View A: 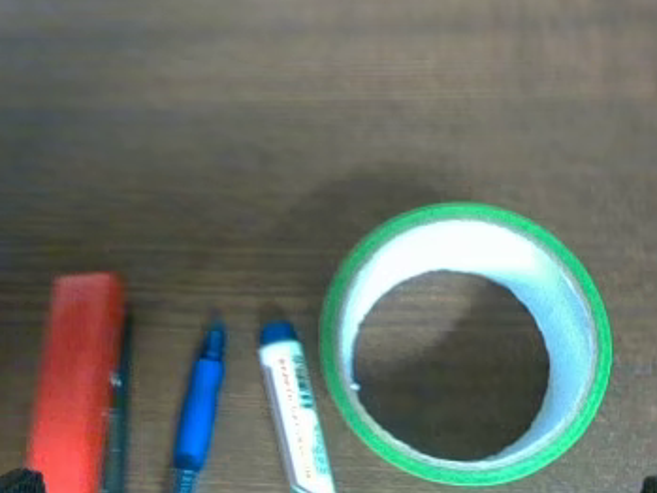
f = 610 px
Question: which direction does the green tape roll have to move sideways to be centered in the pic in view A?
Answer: left

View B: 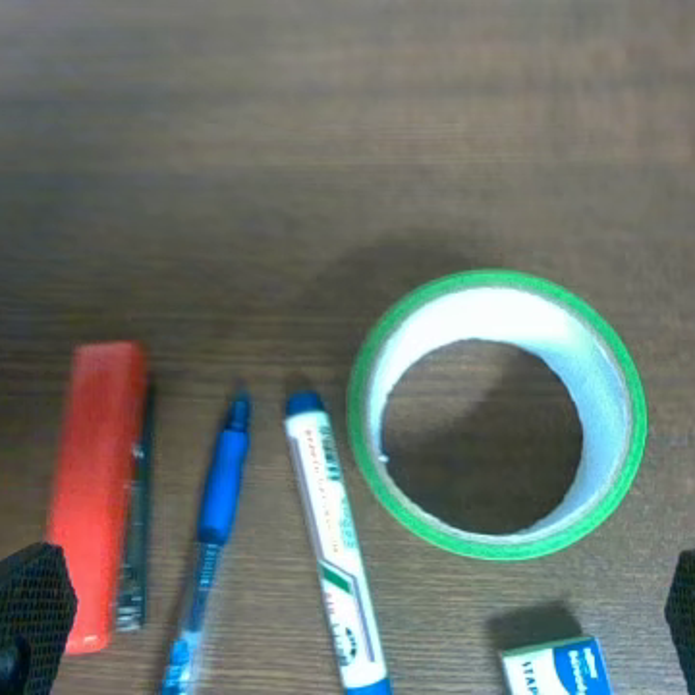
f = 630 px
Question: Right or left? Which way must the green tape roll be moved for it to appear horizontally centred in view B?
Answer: left

